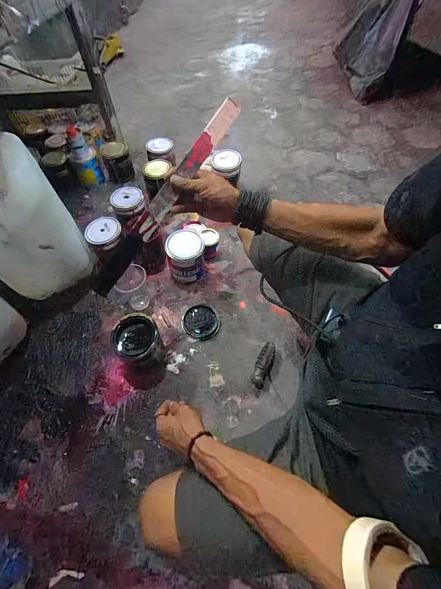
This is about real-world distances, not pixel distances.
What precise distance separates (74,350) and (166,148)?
76.5 centimetres

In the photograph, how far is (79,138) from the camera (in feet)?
2.881

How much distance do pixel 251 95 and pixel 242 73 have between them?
10.34 inches

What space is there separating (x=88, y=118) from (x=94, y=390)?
50.96 inches

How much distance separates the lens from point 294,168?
3.722ft

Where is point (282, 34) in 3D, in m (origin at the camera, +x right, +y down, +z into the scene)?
(0.471, -2.045, 1.922)

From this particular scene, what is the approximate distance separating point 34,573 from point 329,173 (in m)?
1.398

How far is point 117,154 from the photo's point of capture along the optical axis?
0.957 metres

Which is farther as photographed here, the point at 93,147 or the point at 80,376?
the point at 93,147

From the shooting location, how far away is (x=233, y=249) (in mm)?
891

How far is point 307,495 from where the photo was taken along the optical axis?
39.0 centimetres

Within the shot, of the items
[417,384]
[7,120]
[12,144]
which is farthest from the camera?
[7,120]

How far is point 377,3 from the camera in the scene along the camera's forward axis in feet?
4.258

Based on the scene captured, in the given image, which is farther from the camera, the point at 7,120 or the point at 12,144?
the point at 7,120

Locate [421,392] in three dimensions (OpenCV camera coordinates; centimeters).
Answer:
(16.8, 7.8, 27.3)

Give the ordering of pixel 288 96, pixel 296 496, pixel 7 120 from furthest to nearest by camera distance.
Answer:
pixel 288 96
pixel 7 120
pixel 296 496

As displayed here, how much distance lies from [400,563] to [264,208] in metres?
0.427

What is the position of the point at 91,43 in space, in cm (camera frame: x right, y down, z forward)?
(-46.8, -91.7, 81.1)

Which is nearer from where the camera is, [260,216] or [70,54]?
[260,216]

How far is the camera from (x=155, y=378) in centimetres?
69.7

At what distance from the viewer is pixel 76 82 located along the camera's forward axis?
1041 mm

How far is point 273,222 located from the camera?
18.69 inches

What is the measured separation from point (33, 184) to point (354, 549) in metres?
0.775
